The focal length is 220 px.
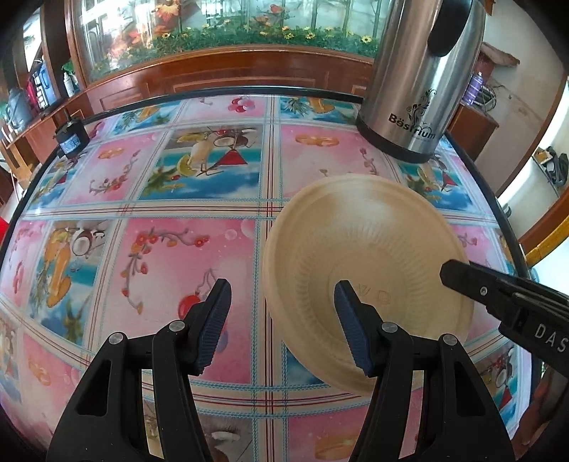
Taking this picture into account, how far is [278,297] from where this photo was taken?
0.098 meters

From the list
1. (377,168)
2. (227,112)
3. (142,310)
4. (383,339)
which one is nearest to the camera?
(383,339)

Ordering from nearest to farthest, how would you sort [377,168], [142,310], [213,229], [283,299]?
[283,299], [142,310], [213,229], [377,168]

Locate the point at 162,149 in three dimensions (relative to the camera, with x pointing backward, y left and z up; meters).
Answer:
(-0.226, 0.146, 0.101)

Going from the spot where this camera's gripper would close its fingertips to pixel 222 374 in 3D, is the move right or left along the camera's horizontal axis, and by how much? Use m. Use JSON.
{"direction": "left", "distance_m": 0.038}

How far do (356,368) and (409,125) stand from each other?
0.825 feet

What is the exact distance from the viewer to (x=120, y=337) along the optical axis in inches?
2.37

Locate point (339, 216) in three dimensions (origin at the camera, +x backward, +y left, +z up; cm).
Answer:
(-15.0, -4.0, 1.1)

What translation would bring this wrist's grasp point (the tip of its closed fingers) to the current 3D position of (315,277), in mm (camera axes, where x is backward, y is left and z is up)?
(-23, -24, 3)

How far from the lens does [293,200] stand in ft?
0.425

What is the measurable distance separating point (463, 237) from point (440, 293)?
11.9 centimetres

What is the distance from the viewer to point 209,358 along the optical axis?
0.074 metres

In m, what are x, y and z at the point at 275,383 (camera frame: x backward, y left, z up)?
(-0.113, 0.004, -0.094)

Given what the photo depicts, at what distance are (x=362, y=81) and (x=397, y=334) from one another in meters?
1.109

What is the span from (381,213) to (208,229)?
136mm

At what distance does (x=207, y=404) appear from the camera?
0.332ft

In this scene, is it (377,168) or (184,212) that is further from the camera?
(377,168)

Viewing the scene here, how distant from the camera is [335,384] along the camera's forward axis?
7.8 centimetres

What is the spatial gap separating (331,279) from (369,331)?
8.0 centimetres

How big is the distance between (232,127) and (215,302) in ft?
0.760

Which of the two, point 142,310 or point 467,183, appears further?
point 467,183

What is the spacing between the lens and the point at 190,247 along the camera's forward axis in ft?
0.527

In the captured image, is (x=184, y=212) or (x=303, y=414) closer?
(x=303, y=414)

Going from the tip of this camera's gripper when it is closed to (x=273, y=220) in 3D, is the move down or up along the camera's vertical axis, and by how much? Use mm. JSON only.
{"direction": "up", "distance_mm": 45}

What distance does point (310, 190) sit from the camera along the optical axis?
0.135 meters

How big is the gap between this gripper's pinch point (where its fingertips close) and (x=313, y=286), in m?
0.030

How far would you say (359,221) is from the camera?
157 millimetres
